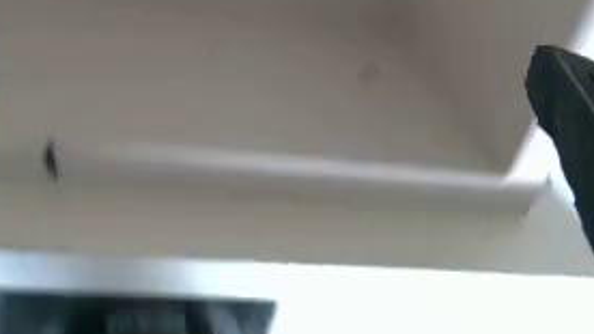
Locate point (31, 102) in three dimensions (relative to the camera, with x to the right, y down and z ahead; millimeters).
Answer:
(-95, -23, 242)

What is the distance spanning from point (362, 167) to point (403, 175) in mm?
17

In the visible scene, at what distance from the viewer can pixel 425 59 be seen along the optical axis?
1.072ft

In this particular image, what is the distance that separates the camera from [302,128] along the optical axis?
0.885 ft

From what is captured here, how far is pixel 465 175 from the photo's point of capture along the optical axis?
0.904 feet

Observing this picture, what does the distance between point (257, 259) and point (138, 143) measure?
0.183ft

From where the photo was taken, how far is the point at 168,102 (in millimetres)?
261

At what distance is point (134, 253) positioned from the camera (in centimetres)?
21.2

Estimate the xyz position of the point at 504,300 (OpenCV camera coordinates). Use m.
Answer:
(0.070, 0.045, 0.258)

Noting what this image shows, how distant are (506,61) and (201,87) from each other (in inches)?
4.65

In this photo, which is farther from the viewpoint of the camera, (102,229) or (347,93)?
(347,93)

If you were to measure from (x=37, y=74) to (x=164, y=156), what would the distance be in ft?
0.211

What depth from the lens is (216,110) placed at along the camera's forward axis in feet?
0.865

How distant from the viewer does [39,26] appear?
282mm

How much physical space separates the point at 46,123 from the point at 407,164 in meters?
0.132

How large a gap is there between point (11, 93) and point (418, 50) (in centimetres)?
18.4

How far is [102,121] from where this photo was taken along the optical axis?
0.242 m

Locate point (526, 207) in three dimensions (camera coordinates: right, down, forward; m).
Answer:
(0.086, 0.015, 0.282)

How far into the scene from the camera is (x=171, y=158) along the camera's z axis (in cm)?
23.7
